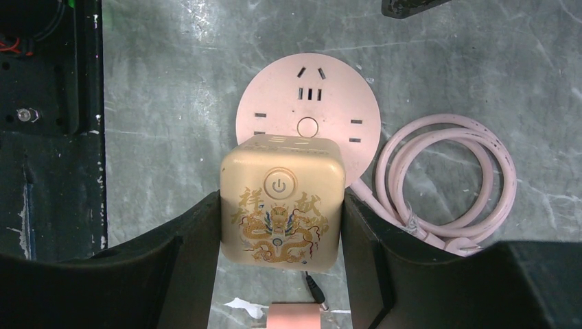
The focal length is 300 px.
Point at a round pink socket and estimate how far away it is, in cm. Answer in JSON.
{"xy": [308, 99], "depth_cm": 20.0}
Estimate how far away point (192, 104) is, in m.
0.236
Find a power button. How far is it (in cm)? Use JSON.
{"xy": [279, 181], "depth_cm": 12.9}
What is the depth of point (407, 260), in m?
0.062
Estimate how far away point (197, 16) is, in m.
0.228
